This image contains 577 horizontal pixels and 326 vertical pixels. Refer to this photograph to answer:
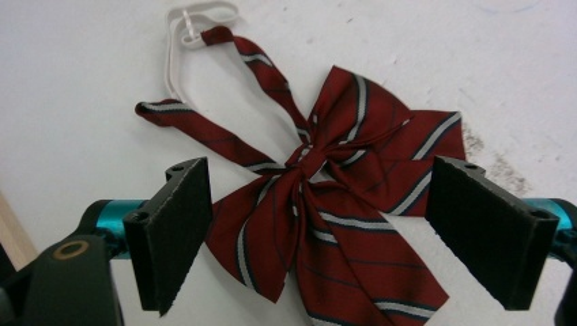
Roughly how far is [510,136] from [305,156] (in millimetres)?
126

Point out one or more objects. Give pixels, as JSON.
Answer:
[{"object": "striped bow tie", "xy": [334, 197]}]

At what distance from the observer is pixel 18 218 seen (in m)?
0.152

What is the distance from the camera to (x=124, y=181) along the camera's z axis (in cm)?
15.9

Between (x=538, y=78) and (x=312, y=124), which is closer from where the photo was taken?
(x=312, y=124)

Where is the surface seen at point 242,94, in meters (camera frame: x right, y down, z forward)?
(-0.027, -0.041, 0.178)

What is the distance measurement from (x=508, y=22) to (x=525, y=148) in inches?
3.70

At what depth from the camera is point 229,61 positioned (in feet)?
0.611

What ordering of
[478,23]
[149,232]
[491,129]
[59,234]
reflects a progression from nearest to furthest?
[149,232], [59,234], [491,129], [478,23]

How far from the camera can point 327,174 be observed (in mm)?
157

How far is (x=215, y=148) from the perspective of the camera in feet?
0.516

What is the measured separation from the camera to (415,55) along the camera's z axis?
0.190 m

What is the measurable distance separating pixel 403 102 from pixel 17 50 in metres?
0.238

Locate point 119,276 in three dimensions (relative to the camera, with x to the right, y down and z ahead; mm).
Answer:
(-81, 55, 141)

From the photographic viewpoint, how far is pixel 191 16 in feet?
0.645

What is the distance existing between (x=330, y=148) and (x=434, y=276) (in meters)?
0.082

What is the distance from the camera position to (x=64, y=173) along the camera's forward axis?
6.29 inches

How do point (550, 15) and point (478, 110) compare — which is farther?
point (550, 15)
